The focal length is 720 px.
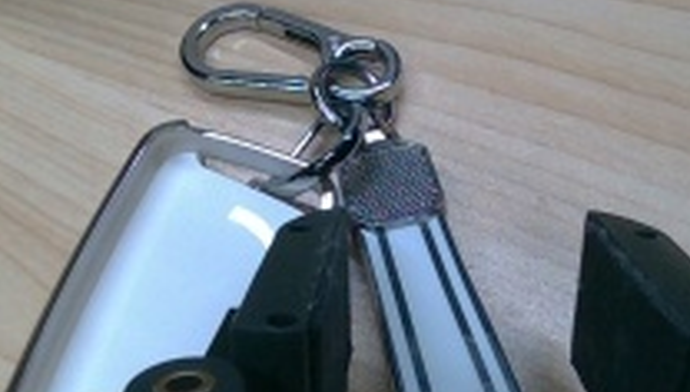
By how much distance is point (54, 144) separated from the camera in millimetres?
146

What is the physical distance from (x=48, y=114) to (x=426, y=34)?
3.07 inches

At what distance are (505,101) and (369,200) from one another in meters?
0.039

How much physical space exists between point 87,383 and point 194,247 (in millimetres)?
28

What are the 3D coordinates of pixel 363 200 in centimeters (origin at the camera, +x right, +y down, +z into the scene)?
(0.3, 0.1, 12.1)

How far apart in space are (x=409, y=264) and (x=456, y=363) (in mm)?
19

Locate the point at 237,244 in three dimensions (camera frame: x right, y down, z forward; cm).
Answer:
(-1.9, 0.9, 12.9)

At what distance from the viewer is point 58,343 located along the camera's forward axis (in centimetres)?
12.4

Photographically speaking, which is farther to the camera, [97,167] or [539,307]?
[97,167]

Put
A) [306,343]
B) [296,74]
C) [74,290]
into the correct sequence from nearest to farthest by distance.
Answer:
[306,343], [74,290], [296,74]

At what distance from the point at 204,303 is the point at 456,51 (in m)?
0.071

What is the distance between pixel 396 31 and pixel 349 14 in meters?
0.011

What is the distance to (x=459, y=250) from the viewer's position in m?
0.114

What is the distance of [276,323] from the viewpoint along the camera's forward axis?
0.075m

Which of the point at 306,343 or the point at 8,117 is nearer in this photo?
the point at 306,343

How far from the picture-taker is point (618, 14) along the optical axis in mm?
150

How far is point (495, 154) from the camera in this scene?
13.5 centimetres

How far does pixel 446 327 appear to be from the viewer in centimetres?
10.2

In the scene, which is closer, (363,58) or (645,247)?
(645,247)

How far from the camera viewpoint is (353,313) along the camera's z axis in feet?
0.348

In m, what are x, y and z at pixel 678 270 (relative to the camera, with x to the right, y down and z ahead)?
(0.038, 0.008, 0.079)

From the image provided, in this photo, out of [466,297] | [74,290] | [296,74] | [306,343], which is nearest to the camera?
[306,343]

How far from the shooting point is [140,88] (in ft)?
0.498
